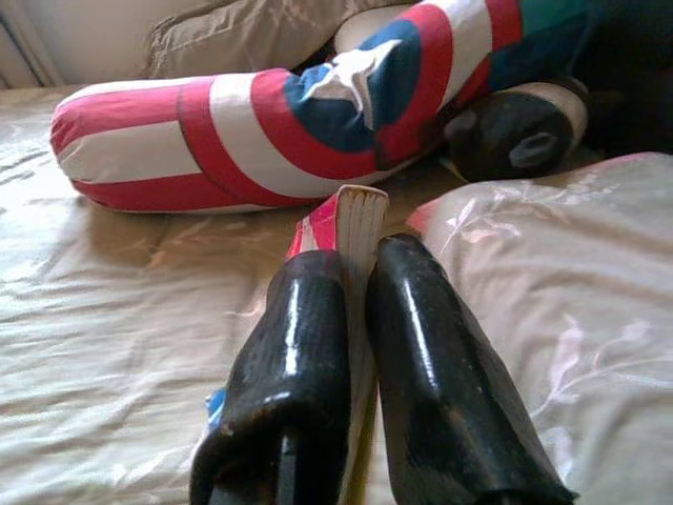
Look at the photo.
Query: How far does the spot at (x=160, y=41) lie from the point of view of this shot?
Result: 1074 millimetres
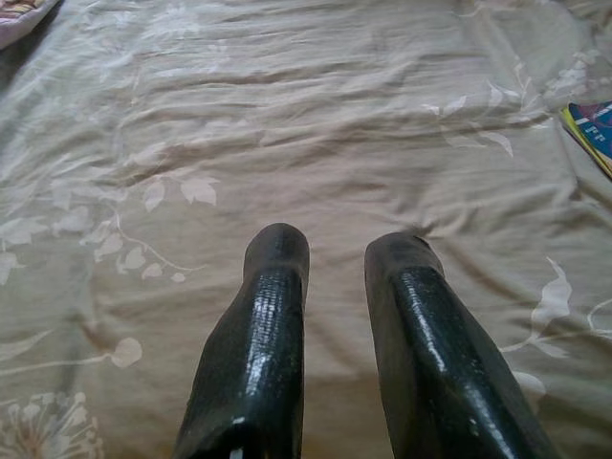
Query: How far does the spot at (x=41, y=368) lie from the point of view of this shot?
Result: 263 millimetres
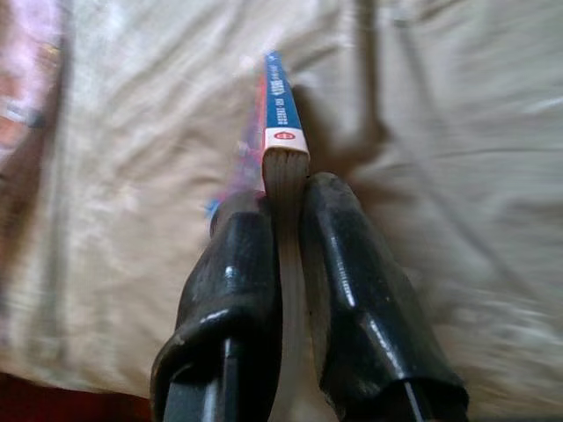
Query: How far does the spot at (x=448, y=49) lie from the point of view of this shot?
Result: 193 millimetres
